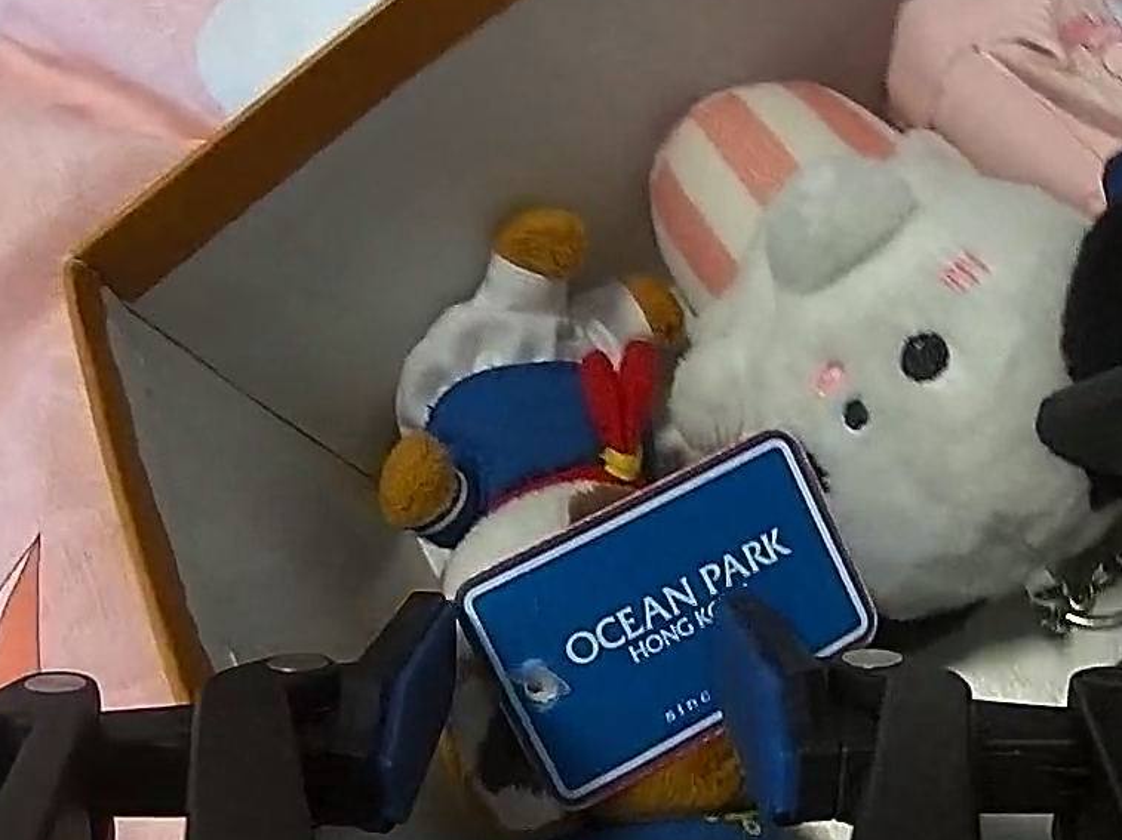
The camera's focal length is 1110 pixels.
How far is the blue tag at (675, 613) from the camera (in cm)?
17.3
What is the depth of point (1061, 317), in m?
0.152
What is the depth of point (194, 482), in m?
0.166
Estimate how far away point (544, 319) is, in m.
0.218
